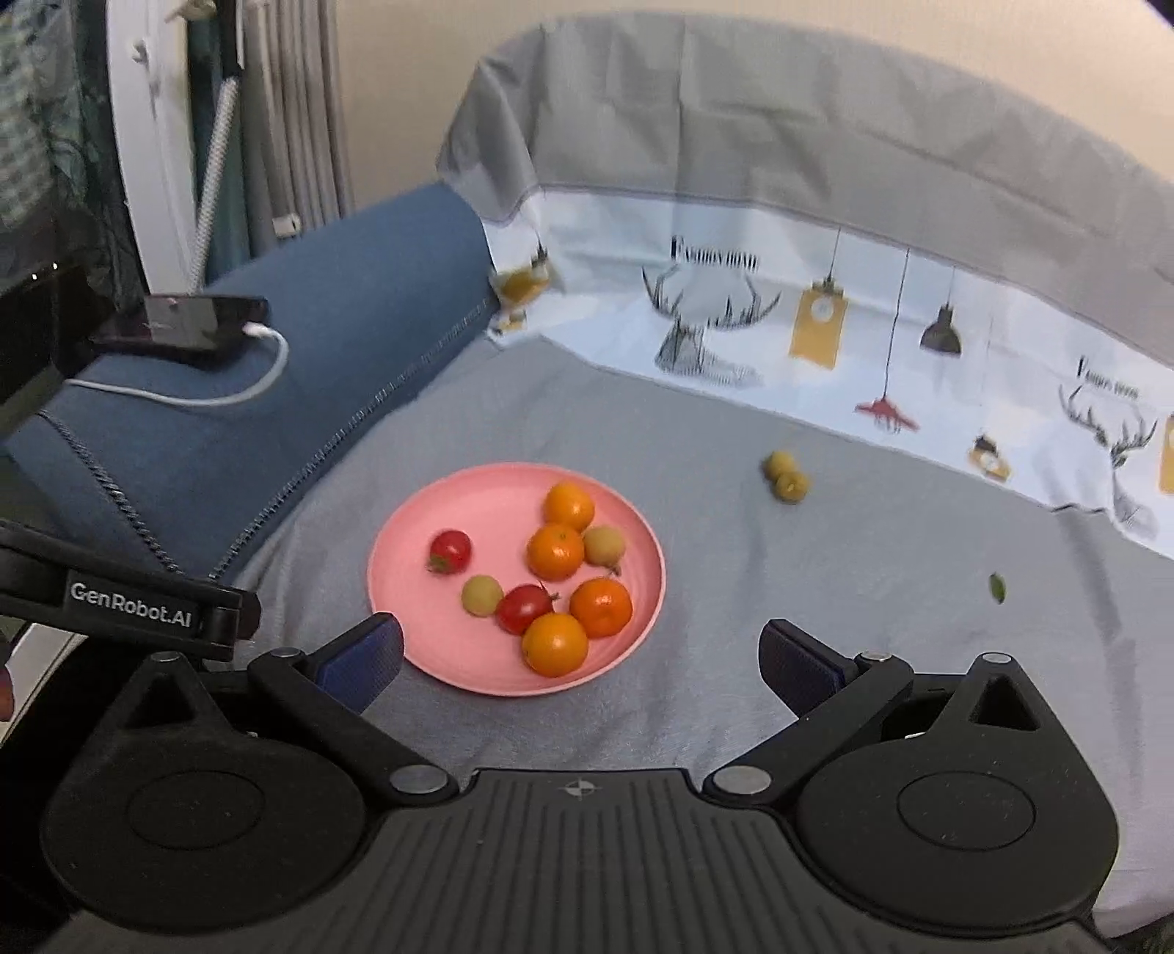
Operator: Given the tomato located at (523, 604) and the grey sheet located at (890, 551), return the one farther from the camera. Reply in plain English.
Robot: Between the grey sheet located at (890, 551) and the tomato located at (523, 604), the one that lies farther from the camera is the grey sheet.
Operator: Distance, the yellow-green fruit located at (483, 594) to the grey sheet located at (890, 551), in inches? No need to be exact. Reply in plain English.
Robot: The yellow-green fruit located at (483, 594) and the grey sheet located at (890, 551) sit about 13 inches from each other.
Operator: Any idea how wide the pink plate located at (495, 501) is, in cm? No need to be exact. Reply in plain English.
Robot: Side to side, the width of the pink plate located at (495, 501) is about 20 centimetres.
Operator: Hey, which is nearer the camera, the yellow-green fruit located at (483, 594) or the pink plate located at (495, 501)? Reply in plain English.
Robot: Looking at the yellow-green fruit located at (483, 594) and the pink plate located at (495, 501), the camera sits closer to the yellow-green fruit.
